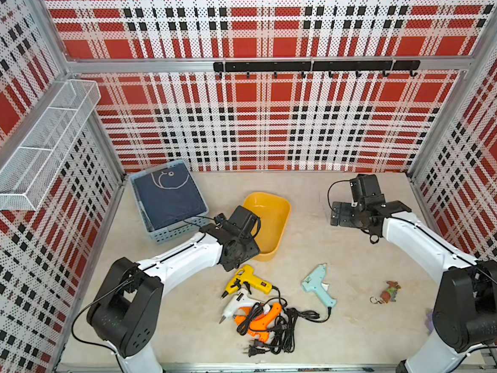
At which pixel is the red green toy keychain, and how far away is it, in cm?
(389, 294), 90.4 cm
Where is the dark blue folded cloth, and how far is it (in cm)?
(167, 196), 108.2 cm
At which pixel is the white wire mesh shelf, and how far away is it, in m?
(23, 183), 0.695 m
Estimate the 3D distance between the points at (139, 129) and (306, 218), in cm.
68.3
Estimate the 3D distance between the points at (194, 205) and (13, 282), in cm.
51.9
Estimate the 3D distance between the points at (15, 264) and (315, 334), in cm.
76.7
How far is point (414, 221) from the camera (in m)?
0.606
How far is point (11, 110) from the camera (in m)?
0.735
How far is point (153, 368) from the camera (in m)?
0.627
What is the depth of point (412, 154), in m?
1.208
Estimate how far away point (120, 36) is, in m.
0.871
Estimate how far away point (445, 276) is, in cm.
47.1
